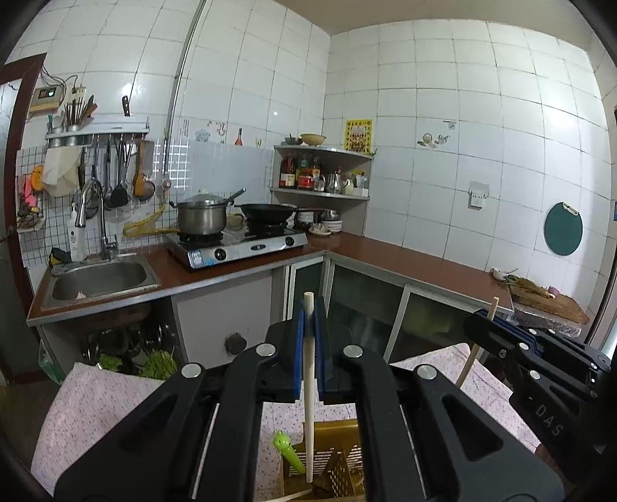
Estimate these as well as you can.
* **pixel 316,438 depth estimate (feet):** 0.6
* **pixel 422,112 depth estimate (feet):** 4.6
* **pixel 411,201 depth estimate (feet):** 5.3
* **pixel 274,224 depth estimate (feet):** 4.4
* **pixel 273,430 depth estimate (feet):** 1.1
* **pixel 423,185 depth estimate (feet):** 5.0
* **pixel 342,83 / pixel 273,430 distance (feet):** 7.7
